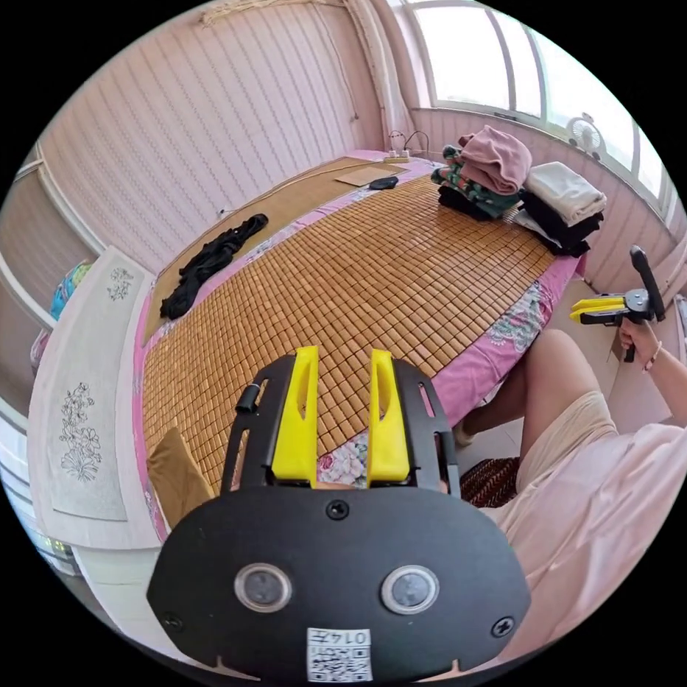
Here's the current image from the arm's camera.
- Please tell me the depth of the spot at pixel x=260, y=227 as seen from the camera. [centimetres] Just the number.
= 106.2
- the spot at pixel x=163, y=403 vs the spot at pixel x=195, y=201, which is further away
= spot at pixel x=195, y=201
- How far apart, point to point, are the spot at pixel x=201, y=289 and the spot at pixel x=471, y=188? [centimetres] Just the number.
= 133.2
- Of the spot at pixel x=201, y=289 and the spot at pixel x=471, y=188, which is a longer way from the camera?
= spot at pixel x=201, y=289
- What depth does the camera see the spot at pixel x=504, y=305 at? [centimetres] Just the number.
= 47.7
